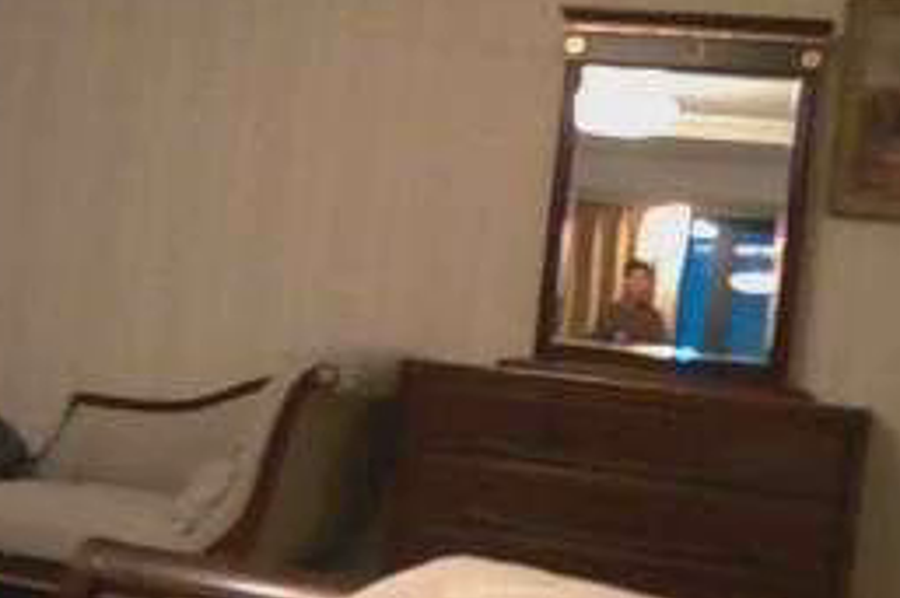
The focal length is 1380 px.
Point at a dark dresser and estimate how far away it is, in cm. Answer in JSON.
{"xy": [677, 487], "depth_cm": 321.2}
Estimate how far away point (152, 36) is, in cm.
400.3
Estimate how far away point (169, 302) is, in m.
3.982
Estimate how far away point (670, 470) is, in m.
3.217
